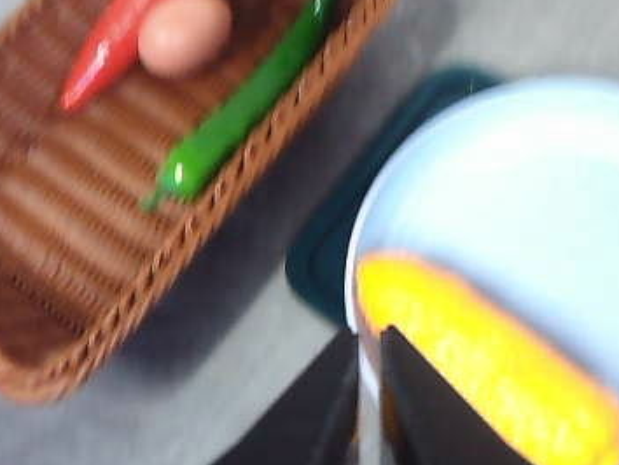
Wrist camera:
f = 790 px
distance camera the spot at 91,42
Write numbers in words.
Nineteen inches.
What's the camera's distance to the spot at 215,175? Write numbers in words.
Sixteen inches.
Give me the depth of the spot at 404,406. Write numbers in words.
Four inches.
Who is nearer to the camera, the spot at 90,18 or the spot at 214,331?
The spot at 214,331.
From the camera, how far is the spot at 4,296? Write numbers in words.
Seventeen inches.
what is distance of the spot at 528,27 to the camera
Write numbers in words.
Eighteen inches.
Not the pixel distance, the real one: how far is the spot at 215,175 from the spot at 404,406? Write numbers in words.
Thirteen inches.
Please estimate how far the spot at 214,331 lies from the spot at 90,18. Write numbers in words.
Eight inches.
